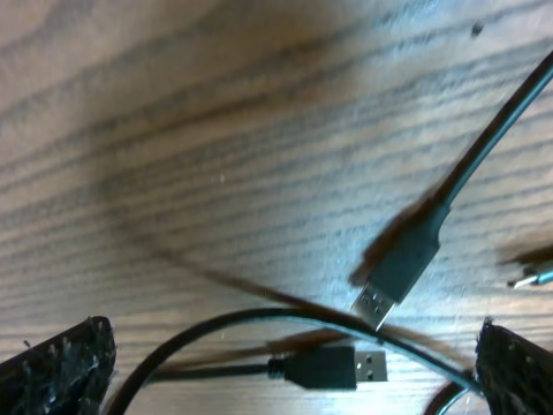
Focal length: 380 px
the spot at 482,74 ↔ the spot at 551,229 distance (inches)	2.4
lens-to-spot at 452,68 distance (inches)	4.1
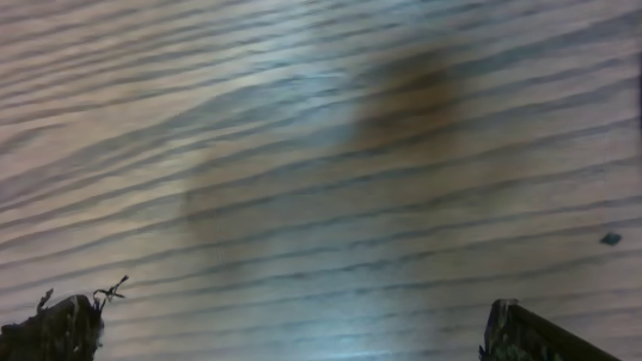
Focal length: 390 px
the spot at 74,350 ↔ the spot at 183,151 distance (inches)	2.7
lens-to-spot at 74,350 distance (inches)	3.1
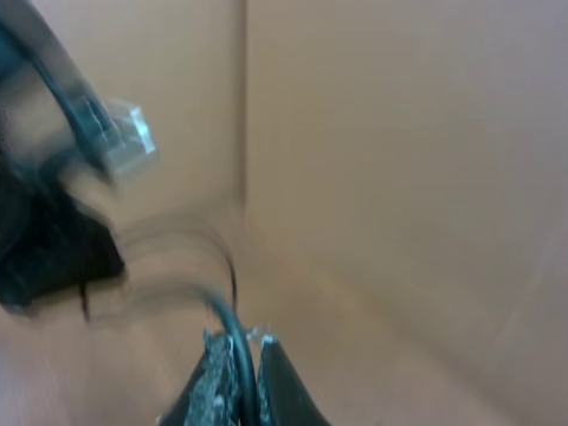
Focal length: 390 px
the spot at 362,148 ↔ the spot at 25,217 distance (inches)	22.0
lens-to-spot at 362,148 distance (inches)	26.2
